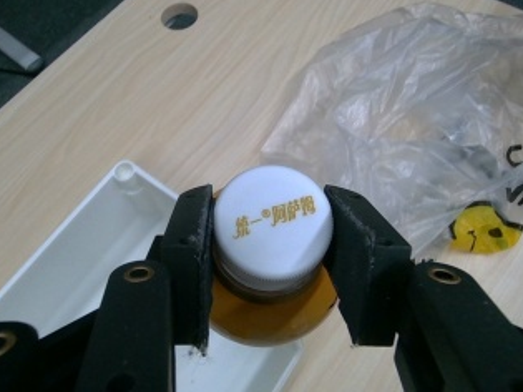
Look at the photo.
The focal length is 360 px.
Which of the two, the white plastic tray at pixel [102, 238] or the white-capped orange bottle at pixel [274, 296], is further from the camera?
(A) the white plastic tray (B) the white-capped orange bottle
(A) the white plastic tray
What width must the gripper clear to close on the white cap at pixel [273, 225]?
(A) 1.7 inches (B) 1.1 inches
(B) 1.1 inches
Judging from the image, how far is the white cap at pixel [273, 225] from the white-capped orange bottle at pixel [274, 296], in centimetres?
2.0 centimetres
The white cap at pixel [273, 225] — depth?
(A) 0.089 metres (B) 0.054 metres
(A) 0.089 metres
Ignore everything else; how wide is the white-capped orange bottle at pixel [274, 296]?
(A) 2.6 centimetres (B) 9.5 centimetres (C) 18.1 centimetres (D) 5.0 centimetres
(A) 2.6 centimetres
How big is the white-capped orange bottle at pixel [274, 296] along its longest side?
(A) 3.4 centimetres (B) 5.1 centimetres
(B) 5.1 centimetres
